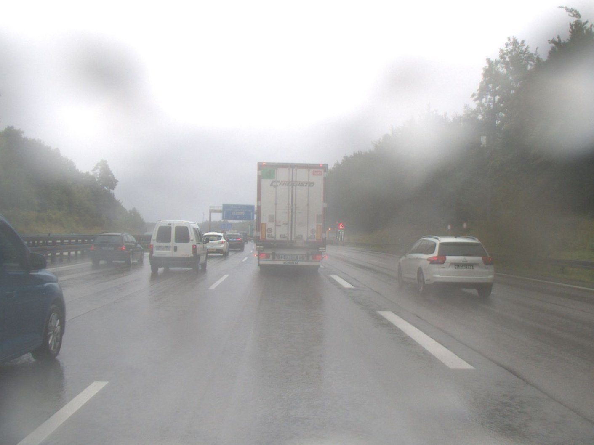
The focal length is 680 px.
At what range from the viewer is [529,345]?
9.65 metres

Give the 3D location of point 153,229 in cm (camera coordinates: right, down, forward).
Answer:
(-522, 24, 2471)

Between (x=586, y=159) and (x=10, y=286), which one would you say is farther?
(x=586, y=159)

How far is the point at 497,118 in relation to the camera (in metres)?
54.3

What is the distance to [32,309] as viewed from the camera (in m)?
7.07

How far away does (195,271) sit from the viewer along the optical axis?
2476cm

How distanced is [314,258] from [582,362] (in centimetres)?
1711

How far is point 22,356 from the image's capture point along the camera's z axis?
7213 mm

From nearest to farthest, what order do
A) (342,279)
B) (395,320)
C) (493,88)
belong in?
(395,320) < (342,279) < (493,88)

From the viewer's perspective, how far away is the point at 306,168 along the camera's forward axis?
2495 cm

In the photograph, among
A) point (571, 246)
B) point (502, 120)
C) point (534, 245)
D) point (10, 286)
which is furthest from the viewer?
point (502, 120)

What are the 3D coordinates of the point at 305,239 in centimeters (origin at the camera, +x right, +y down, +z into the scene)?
(32, 61, 2487)

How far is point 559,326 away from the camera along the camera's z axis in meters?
11.4

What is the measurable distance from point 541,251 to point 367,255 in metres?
14.9

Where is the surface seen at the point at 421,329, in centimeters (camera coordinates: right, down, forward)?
(200, 165, 1093)

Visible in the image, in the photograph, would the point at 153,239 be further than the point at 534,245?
No

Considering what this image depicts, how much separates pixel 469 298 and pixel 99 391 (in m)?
11.0

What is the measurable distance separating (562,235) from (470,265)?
21.5m

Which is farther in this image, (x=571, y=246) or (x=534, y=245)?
(x=534, y=245)

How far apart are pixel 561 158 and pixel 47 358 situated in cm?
3974

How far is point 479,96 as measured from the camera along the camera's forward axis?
53480mm

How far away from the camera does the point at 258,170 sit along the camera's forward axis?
24.9 metres

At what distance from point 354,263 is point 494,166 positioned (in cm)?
2610
